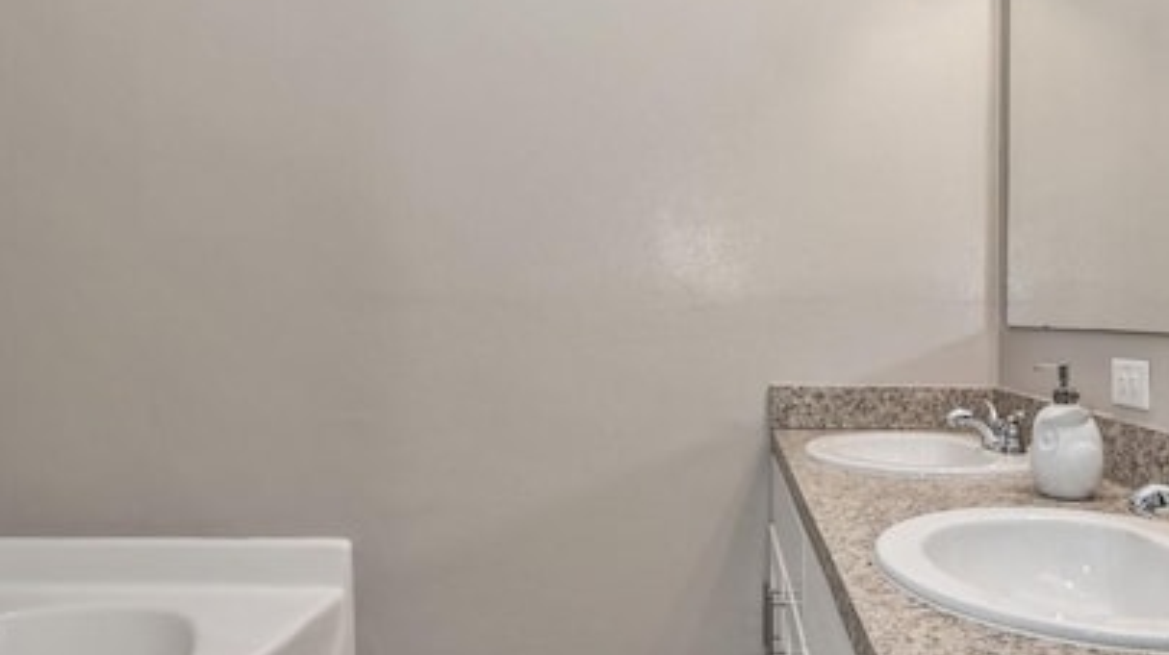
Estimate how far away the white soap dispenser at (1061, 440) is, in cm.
127.9
